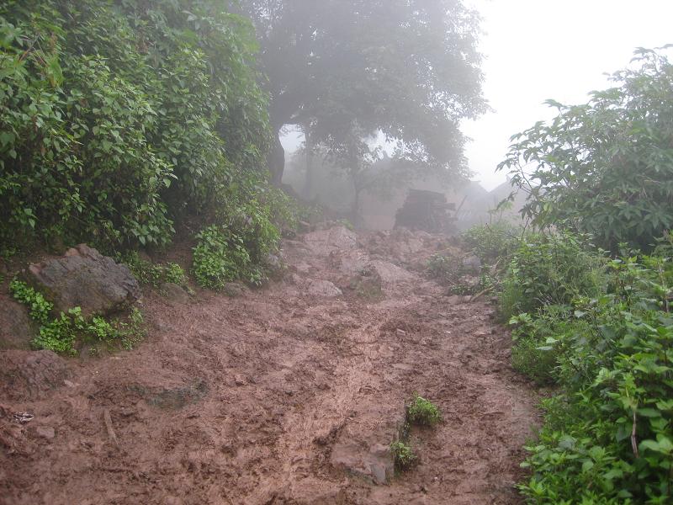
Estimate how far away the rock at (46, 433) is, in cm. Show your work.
Endpoints: (35, 432), (55, 432)
True span ≈ 13.6 cm
Span in the image = 55 - 35 = 20 px
Focal length ≈ 430 px
Distance = focal length * true span / span in the image = 430 * 13.6 / 20 = 292.4 cm
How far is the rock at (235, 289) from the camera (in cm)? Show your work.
Endpoints: (222, 289), (248, 290)
True span ≈ 37.7 cm
Span in the image = sqrt((248 - 222)^2 + (290 - 289)^2) = 26 px
Distance = focal length * true span / span in the image = 430 * 37.7 / 26 = 623.5 cm
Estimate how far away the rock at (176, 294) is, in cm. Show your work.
Endpoints: (161, 293), (187, 293)
True span ≈ 33.3 cm
Span in the image = 187 - 161 = 26 px
Distance = focal length * true span / span in the image = 430 * 33.3 / 26 = 550.7 cm
